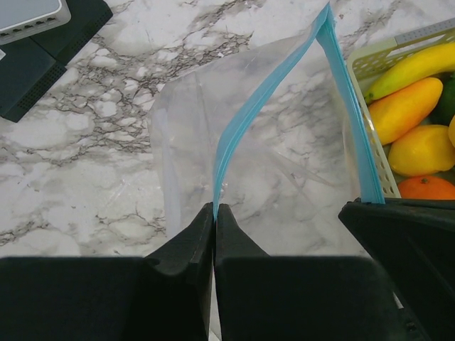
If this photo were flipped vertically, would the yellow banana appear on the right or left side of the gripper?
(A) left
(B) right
(B) right
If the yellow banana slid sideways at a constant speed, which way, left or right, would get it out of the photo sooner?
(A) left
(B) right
(B) right
